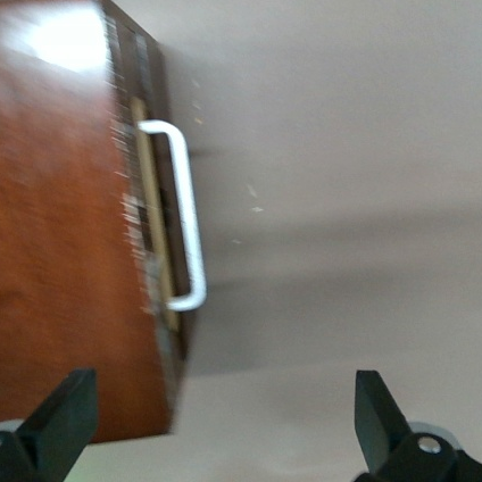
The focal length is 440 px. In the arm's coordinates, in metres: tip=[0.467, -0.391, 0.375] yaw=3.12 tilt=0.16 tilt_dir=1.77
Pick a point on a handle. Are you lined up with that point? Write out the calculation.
Handle: at (184, 302)
Going straight down, the gripper lands at: (234, 190)
Gap right in the picture ≈ -0.045 m
Gap up in the picture ≈ -0.069 m
Picture right, in the arm's axes = (cos(yaw), sin(yaw)) = (cos(3.12), sin(3.12)) = (-1.000, 0.022)
Picture up, in the arm's axes = (-sin(yaw), cos(yaw)) = (-0.022, -1.000)
Move = gap right × picture right + gap up × picture up = -0.045 × (-1.000, 0.022) + (-0.069) × (-0.022, -1.000) = (0.047, 0.068) m
New position = tip + move = (0.467, -0.391) + (0.047, 0.068) = (0.514, -0.323) m
Distance to move = √(0.047² + 0.068²) = 0.083 m
Lined up (within 0.02 m)? 0.083 ≥ 0.02, so no
